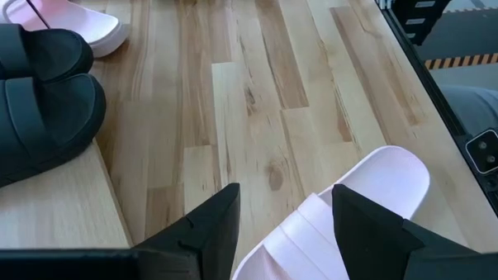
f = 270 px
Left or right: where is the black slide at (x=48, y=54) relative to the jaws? left
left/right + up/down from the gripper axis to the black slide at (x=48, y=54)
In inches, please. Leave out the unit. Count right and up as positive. -10.7, 2.2
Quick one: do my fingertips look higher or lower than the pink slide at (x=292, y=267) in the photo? higher
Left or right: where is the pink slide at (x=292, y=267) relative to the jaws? right
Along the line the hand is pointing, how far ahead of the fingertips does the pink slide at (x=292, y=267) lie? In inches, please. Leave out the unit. 3.6
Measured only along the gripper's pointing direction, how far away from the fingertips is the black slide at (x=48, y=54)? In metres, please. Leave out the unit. 0.239
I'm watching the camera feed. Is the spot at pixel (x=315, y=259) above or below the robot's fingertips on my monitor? below
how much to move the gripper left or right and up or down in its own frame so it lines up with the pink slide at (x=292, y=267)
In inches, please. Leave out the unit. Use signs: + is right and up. 0.5, -4.9
